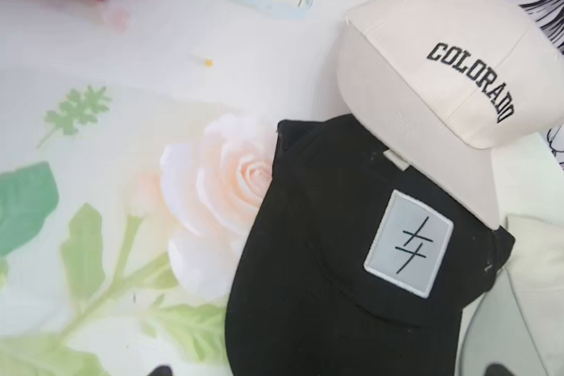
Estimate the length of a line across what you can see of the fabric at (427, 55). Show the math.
True size ≈ 17.5 cm
Edge pixels: (364, 5), (526, 135)
Size in pixels = √((526 - 364)² + (135 - 5)²) = 208 px
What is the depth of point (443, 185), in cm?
23.3
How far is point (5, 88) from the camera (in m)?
0.191
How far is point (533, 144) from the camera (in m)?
0.389
